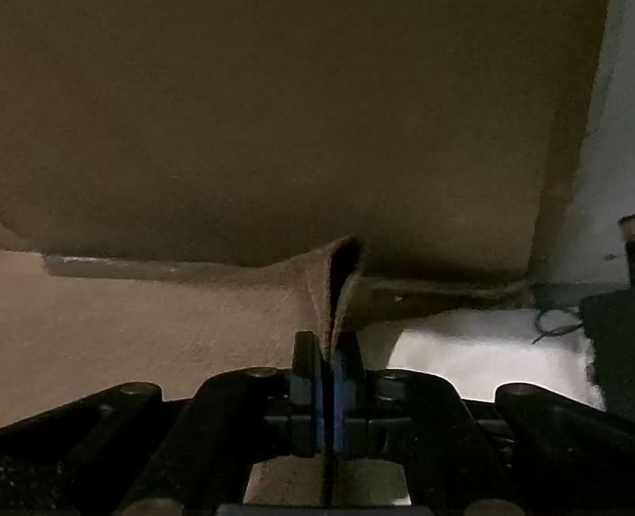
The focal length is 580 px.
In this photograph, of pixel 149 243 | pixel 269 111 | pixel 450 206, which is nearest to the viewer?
pixel 269 111

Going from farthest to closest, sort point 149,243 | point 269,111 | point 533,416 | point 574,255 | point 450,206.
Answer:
point 149,243 > point 574,255 > point 450,206 > point 269,111 > point 533,416

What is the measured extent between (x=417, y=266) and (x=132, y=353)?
0.330 ft

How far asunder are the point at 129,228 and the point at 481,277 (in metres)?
0.12

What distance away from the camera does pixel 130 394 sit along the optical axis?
3.51 inches

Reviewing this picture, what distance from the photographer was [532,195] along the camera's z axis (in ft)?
0.46

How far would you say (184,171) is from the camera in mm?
161

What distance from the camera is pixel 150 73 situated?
0.412ft

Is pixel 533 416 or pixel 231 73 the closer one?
pixel 533 416

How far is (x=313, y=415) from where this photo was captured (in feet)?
0.32

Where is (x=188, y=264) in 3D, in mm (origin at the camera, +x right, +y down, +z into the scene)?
(-46, 3, 205)

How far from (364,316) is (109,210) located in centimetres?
9.6

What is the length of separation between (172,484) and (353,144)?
9.4 cm

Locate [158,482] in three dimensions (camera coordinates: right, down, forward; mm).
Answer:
(-19, 27, 63)

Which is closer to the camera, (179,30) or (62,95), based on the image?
(179,30)

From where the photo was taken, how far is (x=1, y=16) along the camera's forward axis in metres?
0.11

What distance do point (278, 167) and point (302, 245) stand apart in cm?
3.8

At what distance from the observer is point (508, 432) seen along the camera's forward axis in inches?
3.17

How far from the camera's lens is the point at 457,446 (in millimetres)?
72

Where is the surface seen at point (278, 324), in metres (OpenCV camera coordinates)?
(-0.012, 0.020, 0.172)

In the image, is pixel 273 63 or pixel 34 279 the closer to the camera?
pixel 273 63

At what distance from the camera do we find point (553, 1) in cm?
8.7

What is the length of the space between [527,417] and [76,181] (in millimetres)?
158
